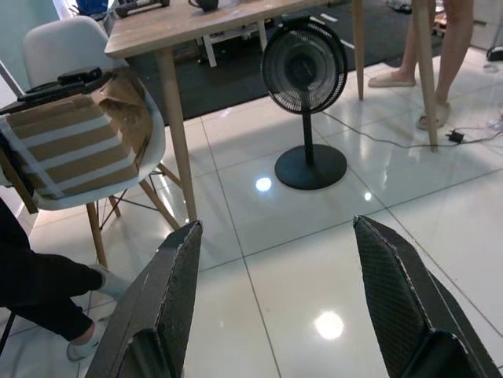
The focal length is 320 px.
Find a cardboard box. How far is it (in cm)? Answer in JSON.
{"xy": [79, 143], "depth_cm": 81.7}
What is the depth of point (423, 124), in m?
1.487
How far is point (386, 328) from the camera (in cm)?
8.4
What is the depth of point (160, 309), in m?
0.070
